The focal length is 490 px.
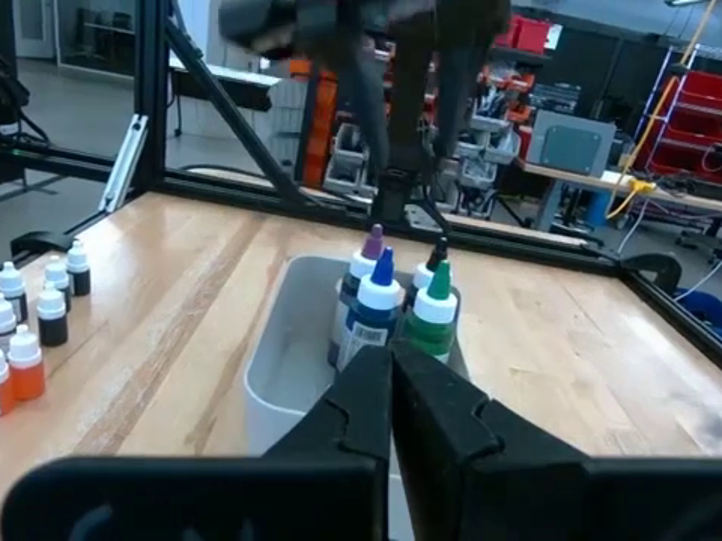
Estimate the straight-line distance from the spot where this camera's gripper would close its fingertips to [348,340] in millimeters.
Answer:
233

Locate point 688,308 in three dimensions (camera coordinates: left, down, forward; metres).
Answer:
(-1.699, 0.200, 2.588)

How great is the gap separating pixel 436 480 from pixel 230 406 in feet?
0.945

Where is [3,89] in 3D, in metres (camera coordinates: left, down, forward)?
(0.504, -0.256, 0.660)

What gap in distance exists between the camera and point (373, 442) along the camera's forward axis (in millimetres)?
61

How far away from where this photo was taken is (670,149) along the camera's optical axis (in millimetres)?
3642

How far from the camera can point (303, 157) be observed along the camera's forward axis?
261.2cm

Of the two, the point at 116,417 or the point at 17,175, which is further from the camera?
the point at 17,175

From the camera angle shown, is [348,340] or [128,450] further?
[348,340]

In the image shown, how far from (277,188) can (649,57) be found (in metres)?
4.091

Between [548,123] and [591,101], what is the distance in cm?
206.4

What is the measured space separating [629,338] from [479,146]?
1750 mm

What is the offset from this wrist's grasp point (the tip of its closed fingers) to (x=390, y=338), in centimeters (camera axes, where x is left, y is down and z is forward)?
(-1.4, 2.8, 23.0)

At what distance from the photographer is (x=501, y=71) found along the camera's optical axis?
2098mm

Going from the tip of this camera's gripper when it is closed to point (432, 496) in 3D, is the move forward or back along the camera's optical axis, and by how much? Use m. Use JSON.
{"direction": "back", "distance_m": 0.036}

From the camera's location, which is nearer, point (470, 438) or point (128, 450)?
point (470, 438)

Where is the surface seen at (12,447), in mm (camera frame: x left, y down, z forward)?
(198, 101, 266)

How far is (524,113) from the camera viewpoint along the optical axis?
2.206 metres

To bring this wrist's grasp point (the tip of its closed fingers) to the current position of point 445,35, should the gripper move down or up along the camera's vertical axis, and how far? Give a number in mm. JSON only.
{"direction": "up", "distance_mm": 123}

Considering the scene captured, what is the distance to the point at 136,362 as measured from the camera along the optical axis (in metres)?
0.354

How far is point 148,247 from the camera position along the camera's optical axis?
21.06 inches

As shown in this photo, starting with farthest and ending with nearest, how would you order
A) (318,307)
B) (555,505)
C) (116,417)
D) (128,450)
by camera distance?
(318,307)
(116,417)
(128,450)
(555,505)

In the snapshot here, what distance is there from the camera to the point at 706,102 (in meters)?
3.572

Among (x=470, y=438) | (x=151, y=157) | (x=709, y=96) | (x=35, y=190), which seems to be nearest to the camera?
(x=470, y=438)

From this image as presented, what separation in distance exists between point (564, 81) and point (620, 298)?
3601mm

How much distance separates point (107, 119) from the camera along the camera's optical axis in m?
3.582

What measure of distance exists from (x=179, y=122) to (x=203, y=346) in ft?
15.067
